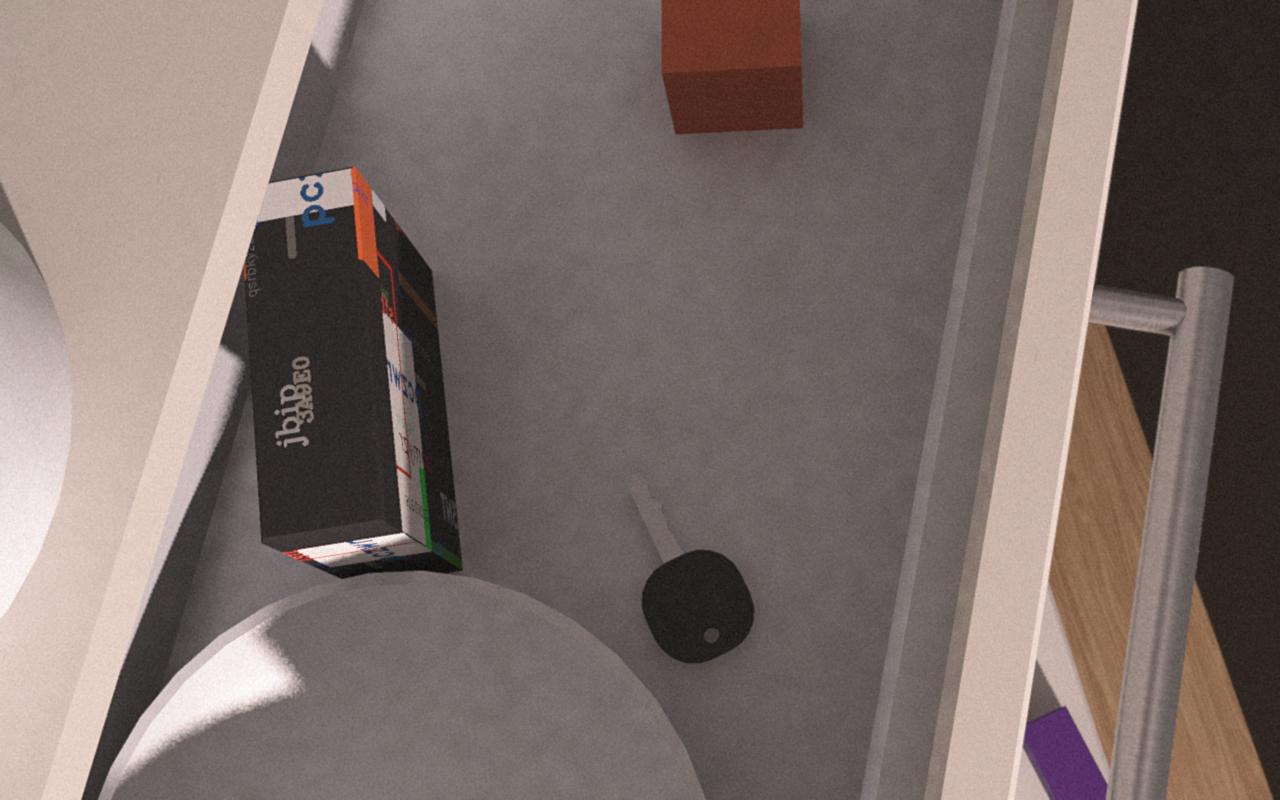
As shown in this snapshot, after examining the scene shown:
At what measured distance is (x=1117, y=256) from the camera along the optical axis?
1.51 m

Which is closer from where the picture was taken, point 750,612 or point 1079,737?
point 750,612

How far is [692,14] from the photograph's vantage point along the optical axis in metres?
0.36

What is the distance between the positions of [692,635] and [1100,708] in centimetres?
128.3

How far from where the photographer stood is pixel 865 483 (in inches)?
14.25

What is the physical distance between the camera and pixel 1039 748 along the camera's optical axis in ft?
1.98

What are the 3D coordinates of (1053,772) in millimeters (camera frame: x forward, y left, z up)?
(599, -172, -155)

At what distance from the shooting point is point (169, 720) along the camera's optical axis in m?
0.34

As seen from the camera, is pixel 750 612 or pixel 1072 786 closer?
pixel 750 612

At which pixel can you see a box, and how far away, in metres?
[347,384], 0.311 metres

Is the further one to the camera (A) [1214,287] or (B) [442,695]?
(B) [442,695]

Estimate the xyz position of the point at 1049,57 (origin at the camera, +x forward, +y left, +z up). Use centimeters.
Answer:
(27.9, -8.0, 6.7)

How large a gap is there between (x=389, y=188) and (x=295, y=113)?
32 mm

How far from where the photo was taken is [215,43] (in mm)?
259

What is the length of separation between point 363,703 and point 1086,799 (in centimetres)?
36.0

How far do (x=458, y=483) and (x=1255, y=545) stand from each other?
1137 mm

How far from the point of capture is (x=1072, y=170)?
249 millimetres

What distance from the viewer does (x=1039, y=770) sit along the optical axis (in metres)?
0.60
